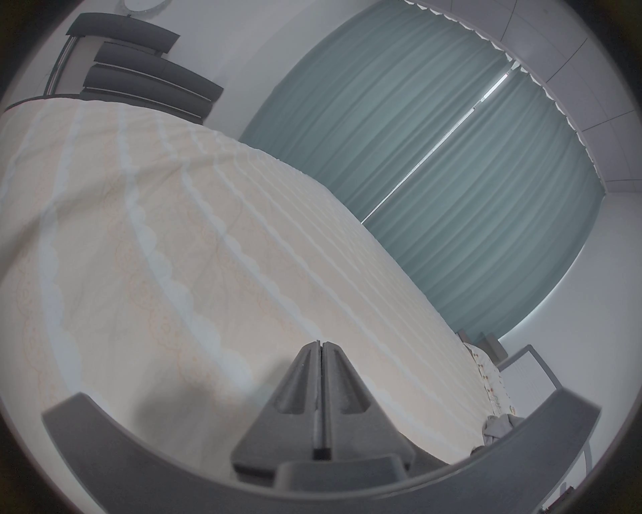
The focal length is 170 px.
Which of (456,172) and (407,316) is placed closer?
(407,316)

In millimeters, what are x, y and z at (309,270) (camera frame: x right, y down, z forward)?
(-15, 18, 227)

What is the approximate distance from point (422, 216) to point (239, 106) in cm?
197.1

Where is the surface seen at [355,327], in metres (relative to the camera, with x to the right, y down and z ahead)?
(0.044, 0.089, 0.209)

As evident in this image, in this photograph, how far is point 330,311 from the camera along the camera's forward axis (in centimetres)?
19.7

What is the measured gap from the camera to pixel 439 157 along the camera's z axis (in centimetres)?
103.3

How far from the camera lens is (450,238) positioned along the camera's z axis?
1134 millimetres

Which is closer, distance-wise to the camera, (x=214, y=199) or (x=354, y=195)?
(x=214, y=199)

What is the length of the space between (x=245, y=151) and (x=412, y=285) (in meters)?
0.873

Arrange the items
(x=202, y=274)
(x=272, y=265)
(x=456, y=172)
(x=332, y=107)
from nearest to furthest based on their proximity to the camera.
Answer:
(x=202, y=274) < (x=272, y=265) < (x=456, y=172) < (x=332, y=107)

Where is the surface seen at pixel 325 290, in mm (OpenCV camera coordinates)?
(6, 43, 221)

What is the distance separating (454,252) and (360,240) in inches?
40.77

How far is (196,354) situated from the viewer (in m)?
0.077

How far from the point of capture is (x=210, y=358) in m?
0.081

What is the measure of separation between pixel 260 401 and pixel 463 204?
153.8cm

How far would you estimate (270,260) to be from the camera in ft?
0.608

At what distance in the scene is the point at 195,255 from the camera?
0.397ft

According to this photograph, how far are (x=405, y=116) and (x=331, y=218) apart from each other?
1277 mm

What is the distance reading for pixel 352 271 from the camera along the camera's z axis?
0.340 m

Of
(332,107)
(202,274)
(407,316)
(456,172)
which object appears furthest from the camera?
(332,107)

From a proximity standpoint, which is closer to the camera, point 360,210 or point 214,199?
point 214,199

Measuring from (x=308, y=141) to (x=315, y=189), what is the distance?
1013 millimetres

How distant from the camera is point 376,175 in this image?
4.129 feet
